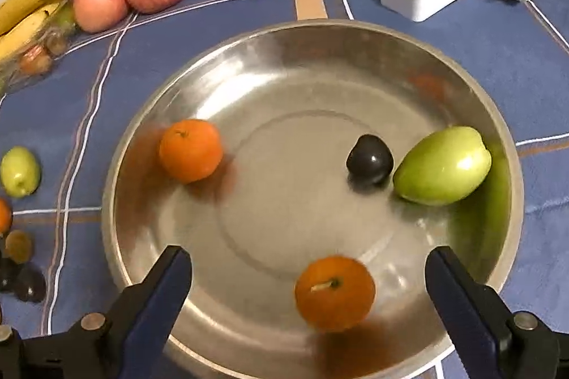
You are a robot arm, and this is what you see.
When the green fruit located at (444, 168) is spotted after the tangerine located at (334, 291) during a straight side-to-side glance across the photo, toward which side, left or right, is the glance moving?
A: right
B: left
A
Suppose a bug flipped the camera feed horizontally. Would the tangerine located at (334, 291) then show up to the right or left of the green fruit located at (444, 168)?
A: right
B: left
A
